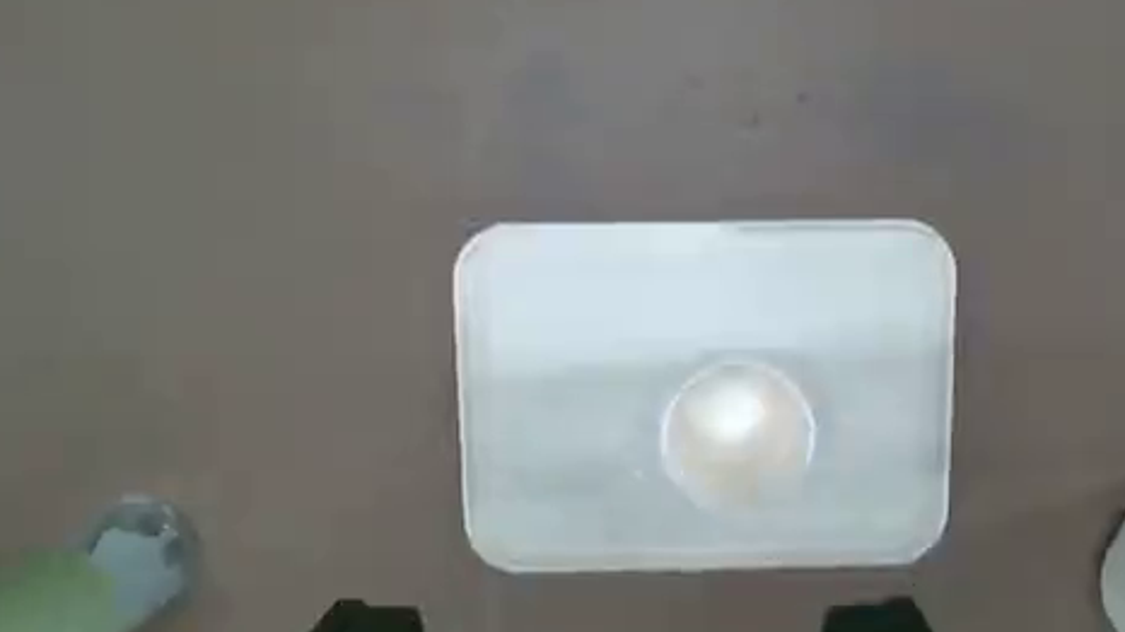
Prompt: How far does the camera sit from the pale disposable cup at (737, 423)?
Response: Approx. 58.6 cm.

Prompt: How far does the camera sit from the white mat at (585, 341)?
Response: Approx. 57.8 cm.

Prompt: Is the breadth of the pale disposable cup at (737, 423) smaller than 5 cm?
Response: No.

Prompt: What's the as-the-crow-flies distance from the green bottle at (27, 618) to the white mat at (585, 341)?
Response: Approx. 32.1 cm.

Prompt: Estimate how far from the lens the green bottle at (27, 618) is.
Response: Approx. 46.1 cm.

